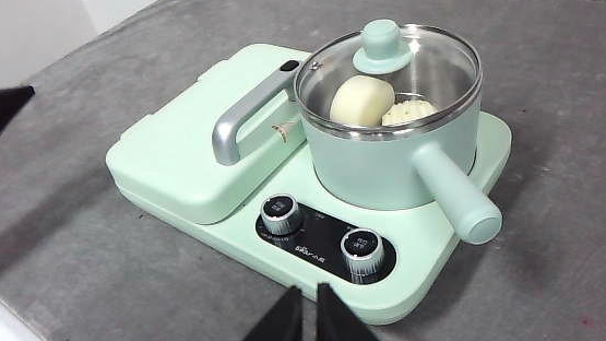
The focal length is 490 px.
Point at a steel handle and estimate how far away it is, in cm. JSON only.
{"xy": [244, 119], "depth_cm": 45.0}
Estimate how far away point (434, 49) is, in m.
0.446
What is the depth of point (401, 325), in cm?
40.4
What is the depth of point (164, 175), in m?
0.468
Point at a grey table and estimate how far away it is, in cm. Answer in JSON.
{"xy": [560, 338], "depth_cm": 37.2}
